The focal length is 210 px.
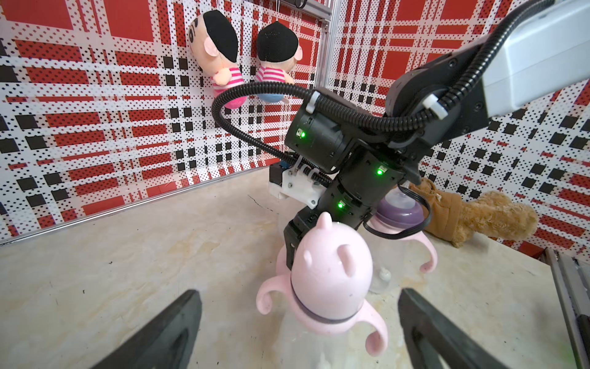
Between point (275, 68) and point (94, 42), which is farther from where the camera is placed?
point (275, 68)

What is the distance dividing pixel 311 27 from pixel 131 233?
29.20 inches

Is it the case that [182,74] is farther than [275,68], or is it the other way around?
[275,68]

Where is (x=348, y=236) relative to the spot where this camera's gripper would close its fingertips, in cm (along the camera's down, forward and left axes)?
(-1.0, 6.9, -4.0)

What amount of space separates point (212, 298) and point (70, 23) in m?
0.469

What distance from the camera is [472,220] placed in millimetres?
431

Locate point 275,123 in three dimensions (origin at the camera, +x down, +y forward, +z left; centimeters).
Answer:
(-20.0, 75.2, 8.2)

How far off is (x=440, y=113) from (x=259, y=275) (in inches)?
12.51

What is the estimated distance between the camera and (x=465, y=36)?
51.0 cm

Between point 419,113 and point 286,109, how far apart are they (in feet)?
2.122

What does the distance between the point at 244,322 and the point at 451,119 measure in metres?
0.313

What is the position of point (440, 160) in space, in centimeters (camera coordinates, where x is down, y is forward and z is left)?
(-6.1, 61.6, -42.2)

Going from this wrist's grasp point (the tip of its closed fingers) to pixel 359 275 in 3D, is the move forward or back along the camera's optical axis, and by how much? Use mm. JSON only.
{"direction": "forward", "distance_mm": 54}

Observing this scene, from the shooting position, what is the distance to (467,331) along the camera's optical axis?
0.303 metres

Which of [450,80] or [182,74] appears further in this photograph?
[182,74]

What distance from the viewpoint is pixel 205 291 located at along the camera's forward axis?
307 millimetres

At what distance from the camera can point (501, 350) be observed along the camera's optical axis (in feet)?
0.940

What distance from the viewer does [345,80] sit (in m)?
0.757

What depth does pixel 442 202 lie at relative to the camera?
0.444 m

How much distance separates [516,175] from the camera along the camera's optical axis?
0.512 metres

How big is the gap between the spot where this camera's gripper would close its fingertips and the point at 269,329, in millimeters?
222

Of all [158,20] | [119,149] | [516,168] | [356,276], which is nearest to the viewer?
[356,276]

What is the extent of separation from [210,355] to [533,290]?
1.836ft

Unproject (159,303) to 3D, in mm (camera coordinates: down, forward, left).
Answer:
(157, 286, 192)

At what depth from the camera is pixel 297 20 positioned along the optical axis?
2.103ft

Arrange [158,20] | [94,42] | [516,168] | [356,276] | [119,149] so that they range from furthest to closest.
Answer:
[516,168] > [119,149] > [158,20] > [94,42] > [356,276]

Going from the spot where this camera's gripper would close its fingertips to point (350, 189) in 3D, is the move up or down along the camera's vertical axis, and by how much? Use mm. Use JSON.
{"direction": "up", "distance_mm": 43}
